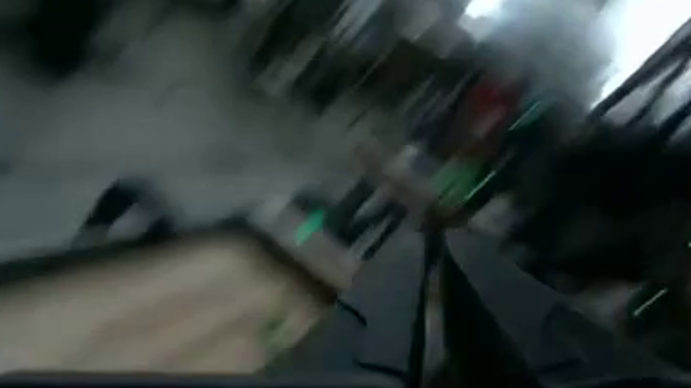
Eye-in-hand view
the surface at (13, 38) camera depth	3.60 metres
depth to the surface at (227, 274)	0.73 metres
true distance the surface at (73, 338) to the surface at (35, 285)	0.07 metres
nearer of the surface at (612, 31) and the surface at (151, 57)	the surface at (612, 31)
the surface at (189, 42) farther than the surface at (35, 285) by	4.74 metres
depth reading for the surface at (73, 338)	0.50 metres
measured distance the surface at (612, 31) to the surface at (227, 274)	4.09 metres
